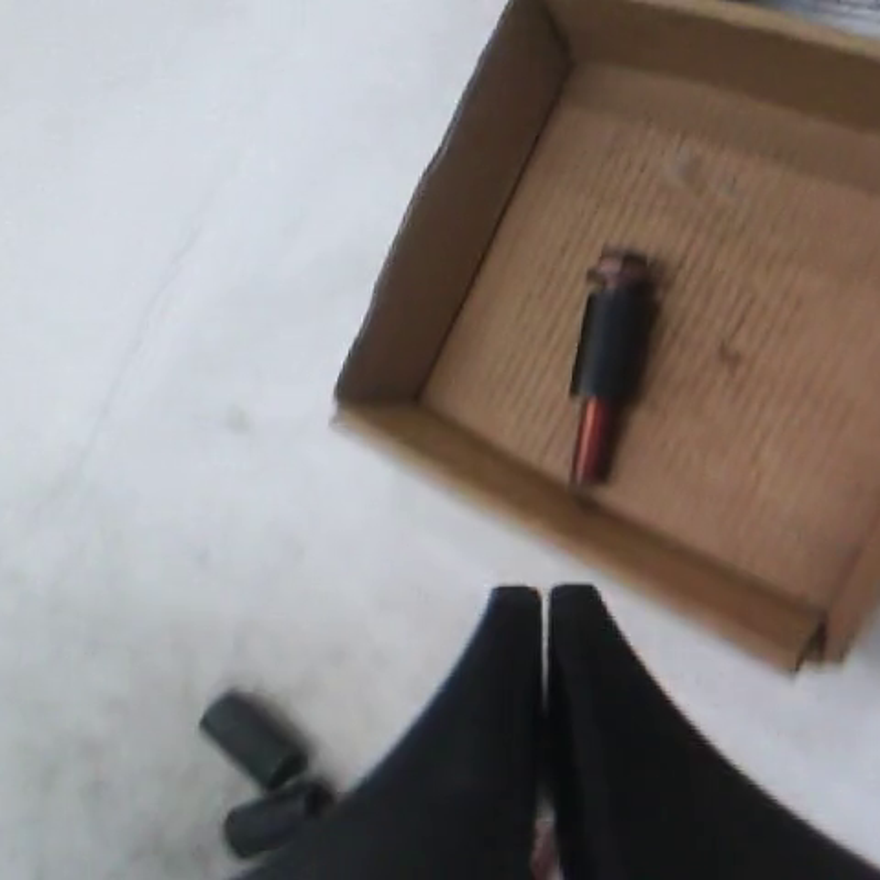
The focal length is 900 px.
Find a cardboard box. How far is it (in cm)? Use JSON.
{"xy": [858, 211], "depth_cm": 26.0}
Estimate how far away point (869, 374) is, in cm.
25.4
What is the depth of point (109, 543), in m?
0.352
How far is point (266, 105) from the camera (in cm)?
34.8
